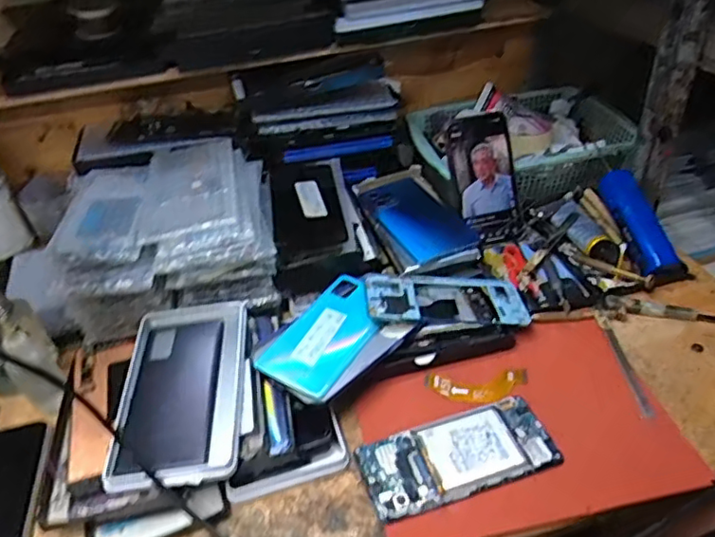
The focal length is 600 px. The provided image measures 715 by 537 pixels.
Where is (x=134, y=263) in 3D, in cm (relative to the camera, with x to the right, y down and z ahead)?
(-20.5, -0.5, 55.1)

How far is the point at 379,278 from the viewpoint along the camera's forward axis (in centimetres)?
61.5

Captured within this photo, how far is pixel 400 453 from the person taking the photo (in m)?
0.487

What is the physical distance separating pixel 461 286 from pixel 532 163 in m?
0.195

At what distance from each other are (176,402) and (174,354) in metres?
0.059

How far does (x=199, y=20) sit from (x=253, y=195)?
190 millimetres

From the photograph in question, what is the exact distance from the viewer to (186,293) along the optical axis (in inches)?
23.24

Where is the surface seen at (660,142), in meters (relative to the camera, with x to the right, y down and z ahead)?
(0.316, -0.131, 0.626)

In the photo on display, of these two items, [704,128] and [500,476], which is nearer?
[500,476]

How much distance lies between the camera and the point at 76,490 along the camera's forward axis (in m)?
0.462

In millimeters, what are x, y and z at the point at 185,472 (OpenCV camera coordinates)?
(-129, 153, 449)

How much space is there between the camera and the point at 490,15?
2.280 feet

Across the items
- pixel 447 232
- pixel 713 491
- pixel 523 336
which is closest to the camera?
pixel 713 491

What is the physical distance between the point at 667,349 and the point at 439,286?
0.219m

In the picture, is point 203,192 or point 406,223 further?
point 406,223

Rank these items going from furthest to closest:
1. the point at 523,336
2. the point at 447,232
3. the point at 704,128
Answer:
the point at 704,128
the point at 447,232
the point at 523,336

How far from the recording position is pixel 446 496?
17.94 inches

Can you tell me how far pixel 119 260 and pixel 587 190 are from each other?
20.69 inches

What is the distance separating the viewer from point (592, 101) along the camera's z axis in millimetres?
793

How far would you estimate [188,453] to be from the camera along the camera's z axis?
0.466 m

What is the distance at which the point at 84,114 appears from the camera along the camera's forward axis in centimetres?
72.4

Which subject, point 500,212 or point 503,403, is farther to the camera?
point 500,212

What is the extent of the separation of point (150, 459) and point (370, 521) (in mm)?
175
